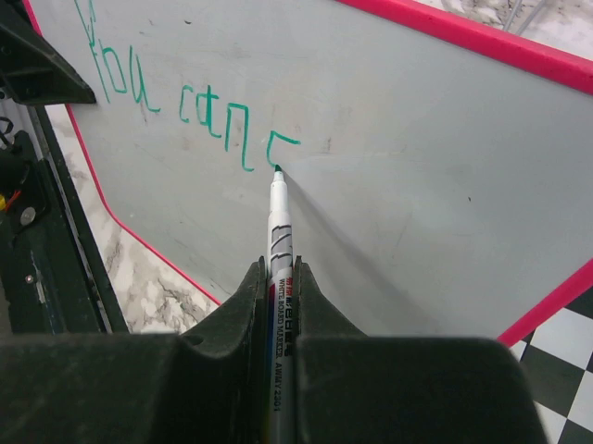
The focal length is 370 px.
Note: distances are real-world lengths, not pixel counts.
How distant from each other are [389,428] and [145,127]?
10.09 inches

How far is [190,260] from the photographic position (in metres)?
0.327

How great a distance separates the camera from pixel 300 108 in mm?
157

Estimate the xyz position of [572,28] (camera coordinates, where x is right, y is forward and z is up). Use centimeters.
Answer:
(27.0, 35.6, 19.4)

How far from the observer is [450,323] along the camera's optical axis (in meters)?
0.174

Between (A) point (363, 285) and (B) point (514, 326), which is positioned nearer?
(B) point (514, 326)

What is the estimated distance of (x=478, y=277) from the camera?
0.149 meters

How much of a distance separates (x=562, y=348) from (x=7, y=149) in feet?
2.627

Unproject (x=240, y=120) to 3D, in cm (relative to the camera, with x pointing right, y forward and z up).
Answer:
(-3.0, 18.5, 5.3)

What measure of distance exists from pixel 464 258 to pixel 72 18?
26.5cm

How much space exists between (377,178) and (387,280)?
2.31 inches

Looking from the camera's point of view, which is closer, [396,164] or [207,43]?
[396,164]

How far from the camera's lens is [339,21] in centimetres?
12.5

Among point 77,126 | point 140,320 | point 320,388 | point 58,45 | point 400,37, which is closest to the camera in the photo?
point 320,388

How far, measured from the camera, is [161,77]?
204 millimetres

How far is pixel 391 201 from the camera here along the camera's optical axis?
155 millimetres

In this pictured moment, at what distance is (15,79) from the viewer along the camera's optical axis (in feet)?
0.908

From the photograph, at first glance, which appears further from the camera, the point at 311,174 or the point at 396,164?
the point at 311,174

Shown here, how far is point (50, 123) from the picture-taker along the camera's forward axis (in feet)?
2.010

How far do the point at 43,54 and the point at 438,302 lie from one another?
305 millimetres

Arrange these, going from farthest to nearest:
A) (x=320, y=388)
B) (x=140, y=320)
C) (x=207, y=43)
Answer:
(x=140, y=320) → (x=207, y=43) → (x=320, y=388)

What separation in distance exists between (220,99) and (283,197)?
0.066m

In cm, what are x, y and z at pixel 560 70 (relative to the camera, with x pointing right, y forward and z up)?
(7.0, 9.6, 4.1)
